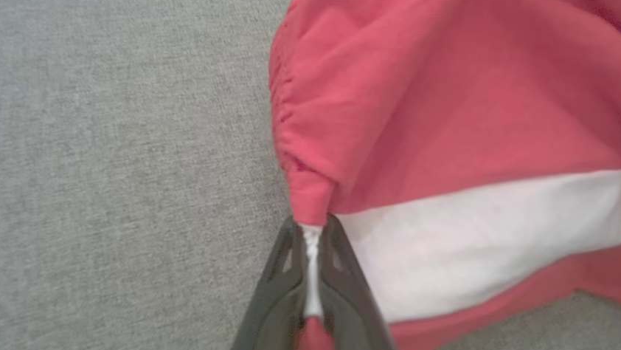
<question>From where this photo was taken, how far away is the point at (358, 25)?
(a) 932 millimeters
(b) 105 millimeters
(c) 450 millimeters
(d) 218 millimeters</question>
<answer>(b)</answer>
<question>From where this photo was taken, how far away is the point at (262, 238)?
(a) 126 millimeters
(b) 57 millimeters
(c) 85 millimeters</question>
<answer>(a)</answer>
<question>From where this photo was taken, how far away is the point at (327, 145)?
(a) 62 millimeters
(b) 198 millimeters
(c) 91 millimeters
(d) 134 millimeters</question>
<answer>(c)</answer>
